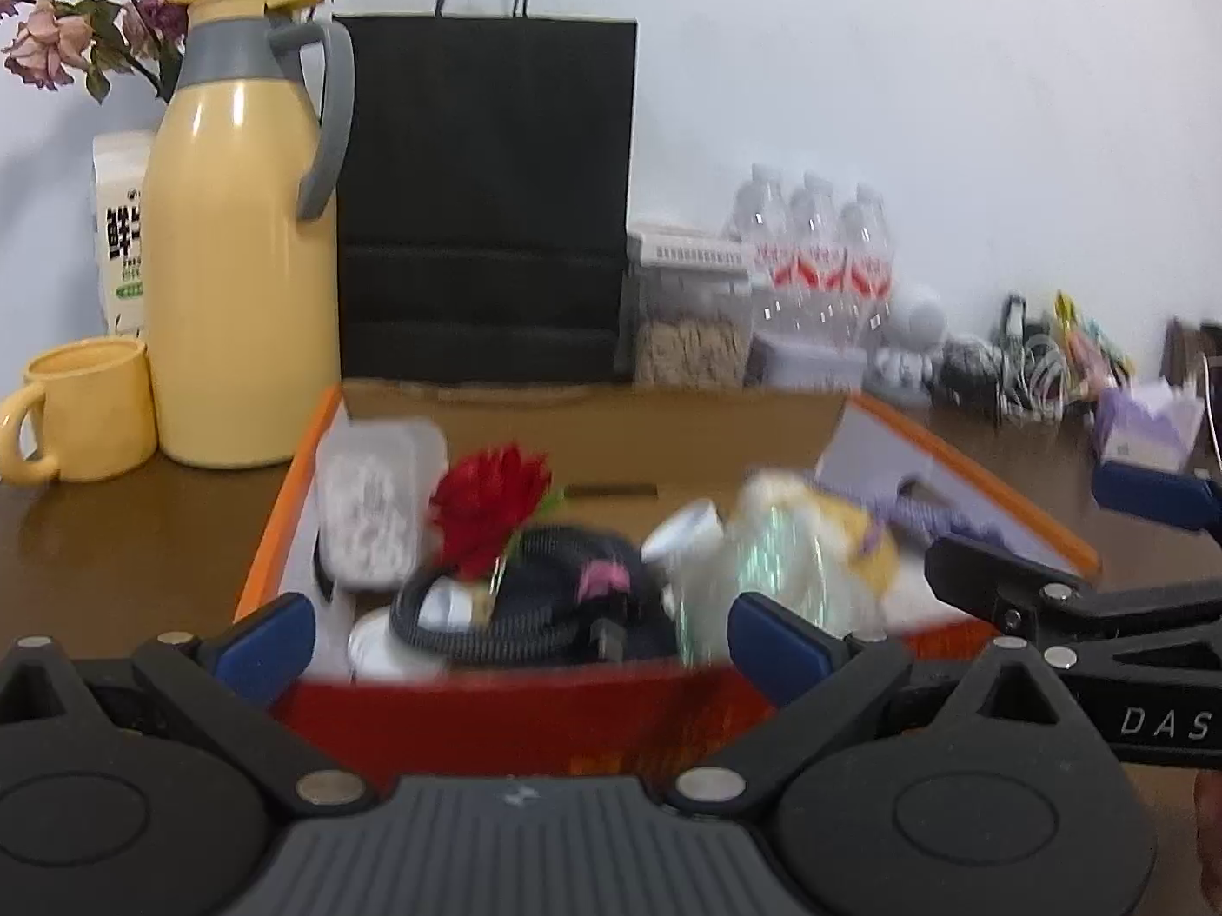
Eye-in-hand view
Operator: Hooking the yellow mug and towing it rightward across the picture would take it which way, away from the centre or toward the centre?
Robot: Toward the centre
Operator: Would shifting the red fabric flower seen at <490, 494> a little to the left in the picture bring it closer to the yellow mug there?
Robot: Yes
